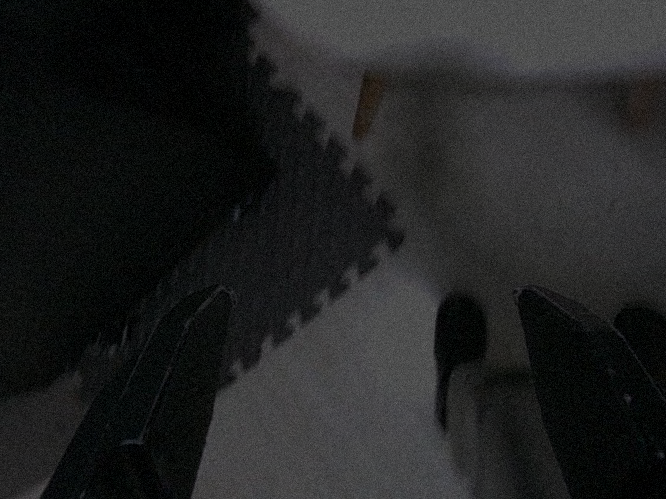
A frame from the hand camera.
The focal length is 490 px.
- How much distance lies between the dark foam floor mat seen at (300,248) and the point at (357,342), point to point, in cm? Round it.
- Just about 15 centimeters.
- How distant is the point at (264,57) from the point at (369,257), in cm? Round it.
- Approximately 34 centimeters.
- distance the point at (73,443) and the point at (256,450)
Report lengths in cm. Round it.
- Close to 68 centimeters.
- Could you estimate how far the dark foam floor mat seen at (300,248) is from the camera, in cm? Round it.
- Roughly 68 centimeters from the viewpoint.
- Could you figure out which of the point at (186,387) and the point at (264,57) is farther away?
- The point at (264,57) lies farther out.
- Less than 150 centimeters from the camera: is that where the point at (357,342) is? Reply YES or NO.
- YES.
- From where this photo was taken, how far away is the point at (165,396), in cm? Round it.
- The camera is 7 centimeters from the point at (165,396).
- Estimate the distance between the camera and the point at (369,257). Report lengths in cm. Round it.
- Looks like 66 centimeters.
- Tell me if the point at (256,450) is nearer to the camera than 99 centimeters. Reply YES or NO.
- YES.
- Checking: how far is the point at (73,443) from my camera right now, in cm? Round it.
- Somewhere near 7 centimeters.
